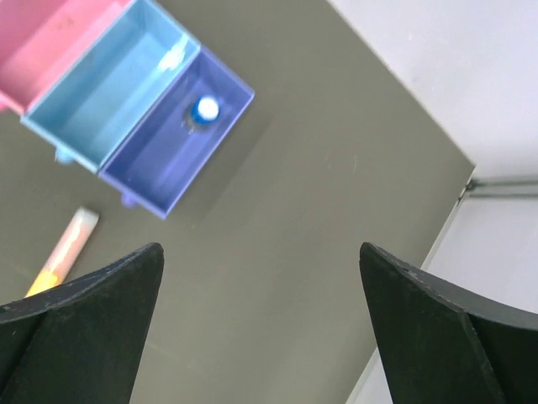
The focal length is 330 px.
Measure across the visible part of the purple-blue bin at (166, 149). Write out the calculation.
Actual span ≈ 18.1 cm
Edge pixels: (124, 204), (231, 71)
Span in the image = sqrt((231 - 124)^2 + (204 - 71)^2) = 171 px
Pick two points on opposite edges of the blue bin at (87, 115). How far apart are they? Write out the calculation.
Actual span ≈ 17.0 cm
Edge pixels: (56, 147), (174, 20)
Span in the image = sqrt((174 - 56)^2 + (147 - 20)^2) = 173 px
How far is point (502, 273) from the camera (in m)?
0.49
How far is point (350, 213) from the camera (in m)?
0.50
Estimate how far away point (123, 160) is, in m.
0.37
